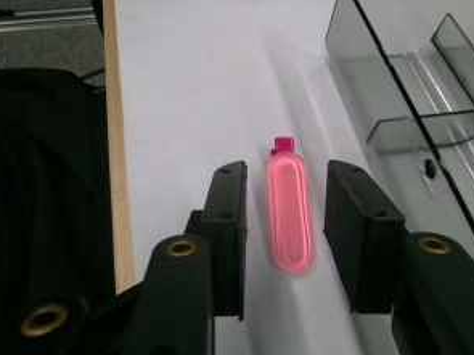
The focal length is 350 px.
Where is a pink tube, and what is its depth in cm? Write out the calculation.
Location: (288, 190)
Edge pixels: (284, 136), (293, 271)
Size in pixels = √((293 − 284)² + (271 − 136)²) = 135 px
Actual size ≈ 5.2 cm
Distance from the camera = focal length × actual size / size in pixels = 350 × 5.2 / 135 = 13.5 cm
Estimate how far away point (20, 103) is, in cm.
24.4
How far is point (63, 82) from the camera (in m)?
0.259
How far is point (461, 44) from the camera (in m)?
0.173
